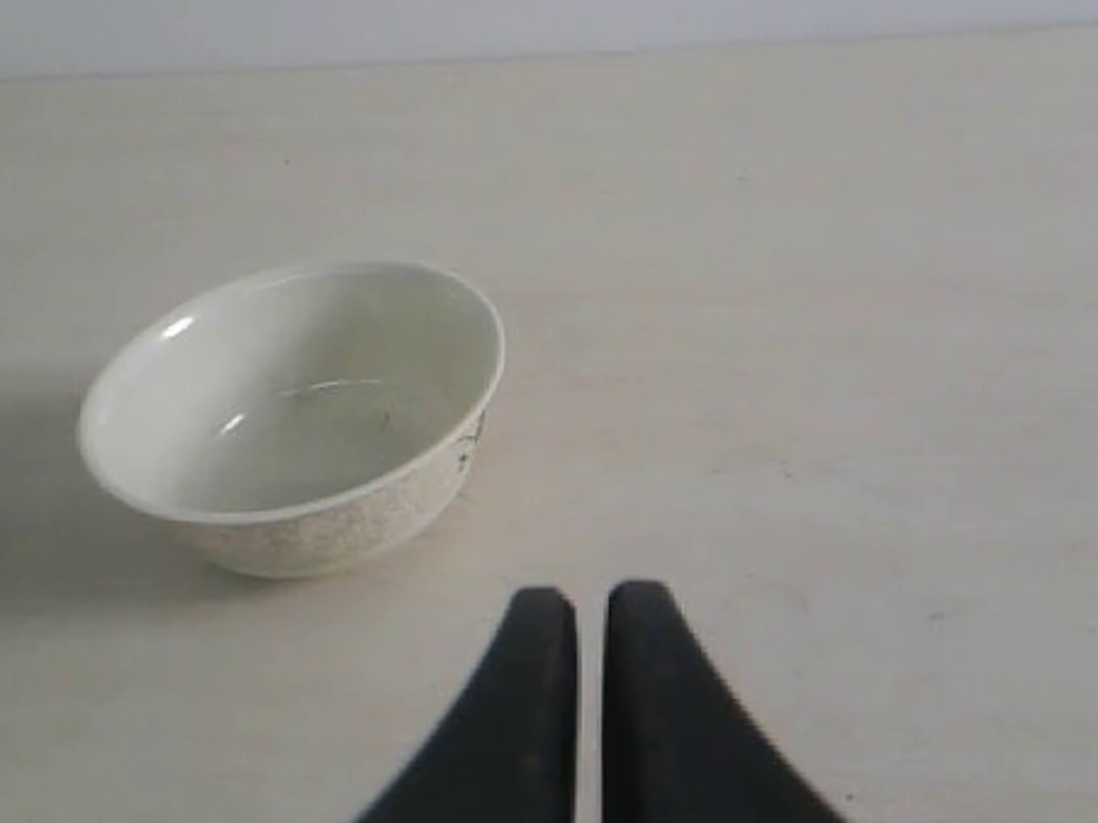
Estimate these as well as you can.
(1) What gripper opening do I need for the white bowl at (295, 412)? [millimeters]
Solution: 117 millimeters.
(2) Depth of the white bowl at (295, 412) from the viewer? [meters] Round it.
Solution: 0.41 meters.
